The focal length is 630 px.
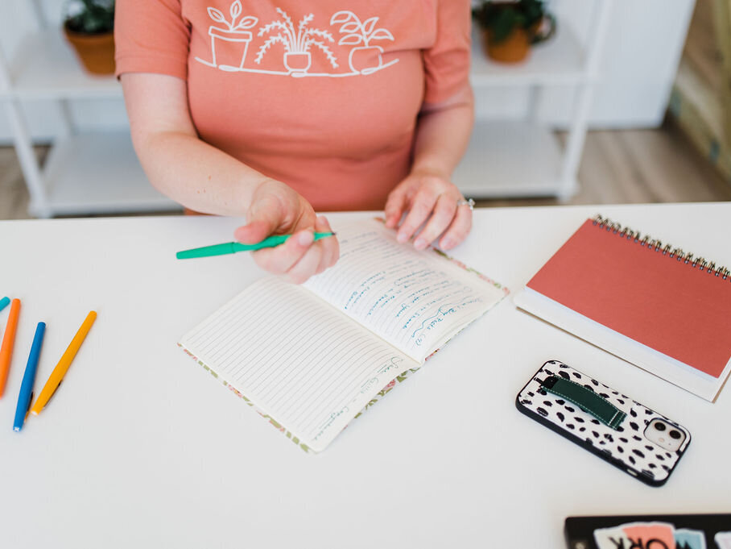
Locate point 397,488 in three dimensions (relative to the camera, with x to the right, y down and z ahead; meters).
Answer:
(0.03, 0.19, 0.56)

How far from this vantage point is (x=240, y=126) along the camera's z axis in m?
0.92

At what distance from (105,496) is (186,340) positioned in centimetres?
18

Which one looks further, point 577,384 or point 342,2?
point 342,2

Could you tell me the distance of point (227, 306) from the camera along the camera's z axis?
0.73 m

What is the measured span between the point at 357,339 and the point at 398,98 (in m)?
0.42

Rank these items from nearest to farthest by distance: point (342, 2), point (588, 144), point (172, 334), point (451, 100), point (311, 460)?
point (311, 460) → point (172, 334) → point (342, 2) → point (451, 100) → point (588, 144)

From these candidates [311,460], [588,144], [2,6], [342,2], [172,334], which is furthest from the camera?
[588,144]

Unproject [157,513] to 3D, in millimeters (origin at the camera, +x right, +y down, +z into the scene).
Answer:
(-181, 207, 544)

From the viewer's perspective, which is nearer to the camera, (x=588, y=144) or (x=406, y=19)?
(x=406, y=19)

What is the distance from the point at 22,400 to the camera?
0.62 metres

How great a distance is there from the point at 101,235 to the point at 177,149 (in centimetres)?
15

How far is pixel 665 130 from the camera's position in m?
2.31

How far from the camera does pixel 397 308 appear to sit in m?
0.72

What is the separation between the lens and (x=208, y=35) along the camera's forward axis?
847 mm

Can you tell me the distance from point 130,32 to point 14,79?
100cm

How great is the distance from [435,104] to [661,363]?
57 cm

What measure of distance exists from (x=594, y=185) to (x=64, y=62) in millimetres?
1638

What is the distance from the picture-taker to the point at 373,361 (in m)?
0.66

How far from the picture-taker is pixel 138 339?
69 centimetres

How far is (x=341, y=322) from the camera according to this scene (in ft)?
2.34

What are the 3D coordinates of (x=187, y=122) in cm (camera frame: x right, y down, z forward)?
(-25, -22, 89)
